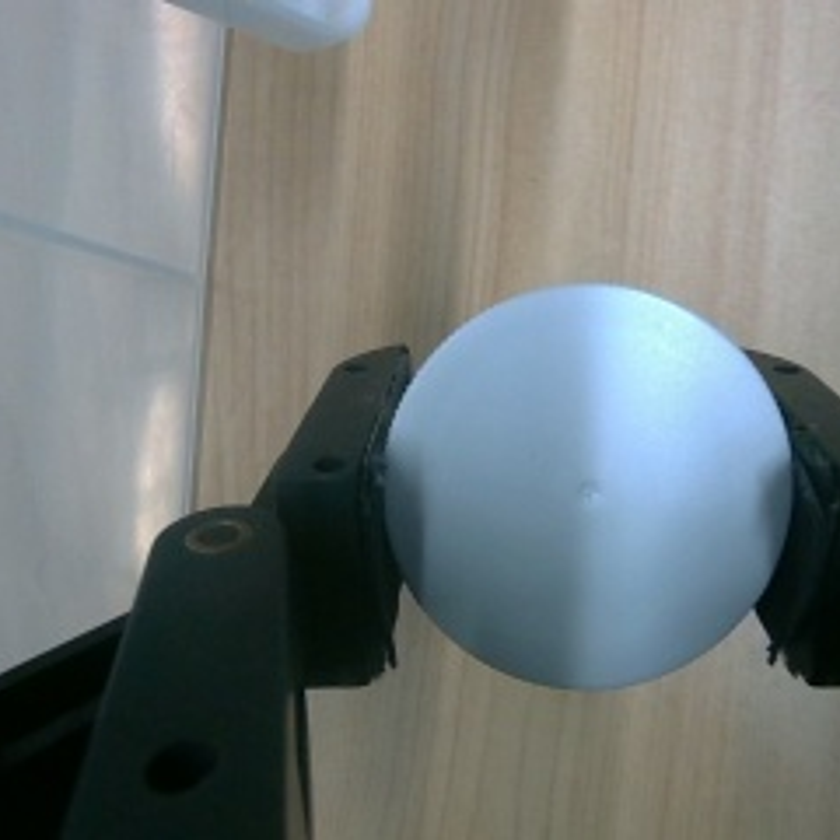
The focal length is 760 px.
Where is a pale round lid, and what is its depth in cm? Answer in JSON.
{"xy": [586, 477], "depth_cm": 8.4}
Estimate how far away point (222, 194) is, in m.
0.157
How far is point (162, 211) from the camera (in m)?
0.158
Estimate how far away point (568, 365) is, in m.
0.085
